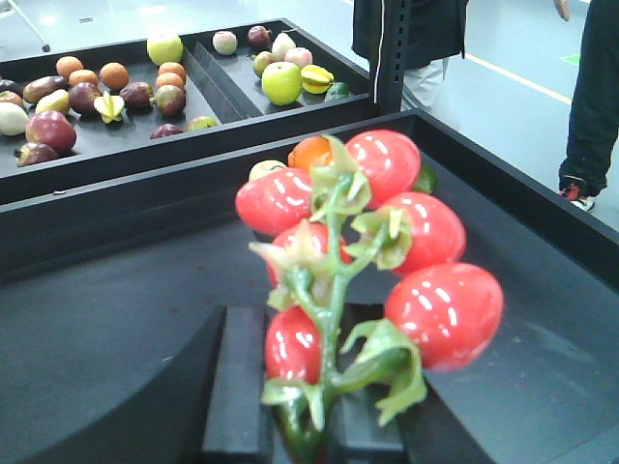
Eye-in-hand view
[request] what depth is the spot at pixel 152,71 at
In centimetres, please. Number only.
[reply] 149.9
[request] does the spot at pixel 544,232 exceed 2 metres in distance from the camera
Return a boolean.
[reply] False
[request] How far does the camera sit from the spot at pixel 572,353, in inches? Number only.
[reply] 24.4
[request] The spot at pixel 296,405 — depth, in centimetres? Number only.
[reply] 9.2
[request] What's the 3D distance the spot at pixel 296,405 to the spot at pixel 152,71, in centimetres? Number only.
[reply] 155.3
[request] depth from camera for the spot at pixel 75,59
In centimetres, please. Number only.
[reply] 142.6
